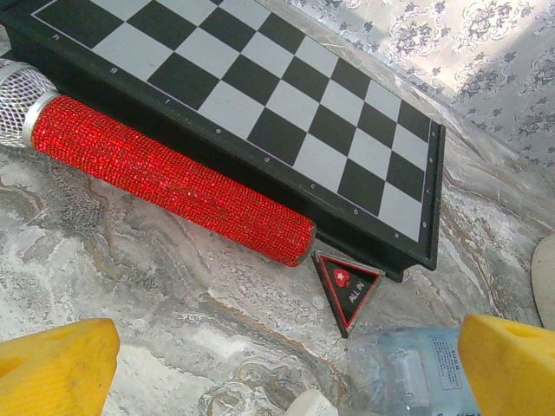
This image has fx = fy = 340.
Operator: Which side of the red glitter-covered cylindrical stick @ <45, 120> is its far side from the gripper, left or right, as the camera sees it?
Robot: Left.
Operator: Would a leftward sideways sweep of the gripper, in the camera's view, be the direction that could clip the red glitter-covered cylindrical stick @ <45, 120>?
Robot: Yes.
